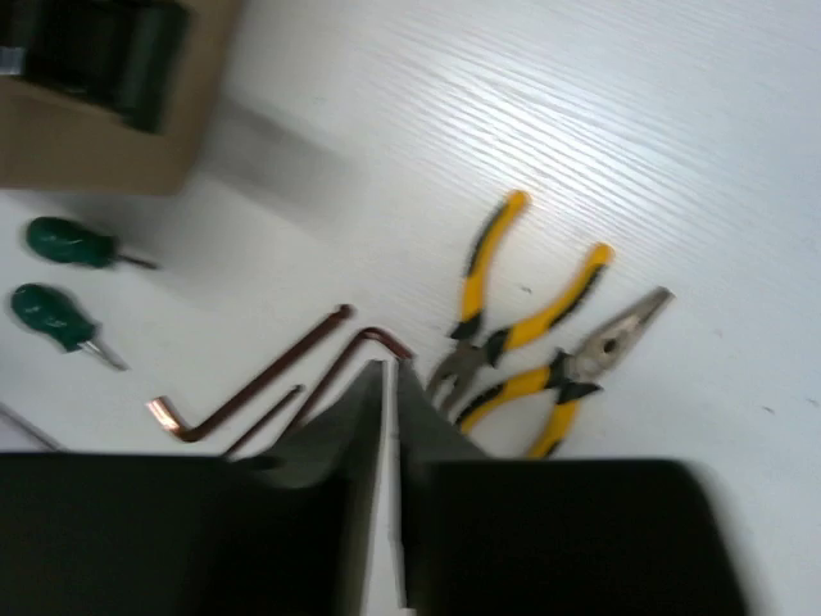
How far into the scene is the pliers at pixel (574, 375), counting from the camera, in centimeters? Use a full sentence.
Measured from the camera, the pliers at pixel (574, 375) is 29.7 centimeters away.

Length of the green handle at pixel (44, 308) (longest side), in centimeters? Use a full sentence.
In the real world, the longest dimension of the green handle at pixel (44, 308) is about 5.9 centimeters.

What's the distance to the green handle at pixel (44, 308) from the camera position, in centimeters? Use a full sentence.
In camera coordinates, the green handle at pixel (44, 308) has a depth of 36.9 centimeters.

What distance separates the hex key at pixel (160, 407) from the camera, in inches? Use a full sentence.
In this image, the depth of the hex key at pixel (160, 407) is roughly 15.2 inches.

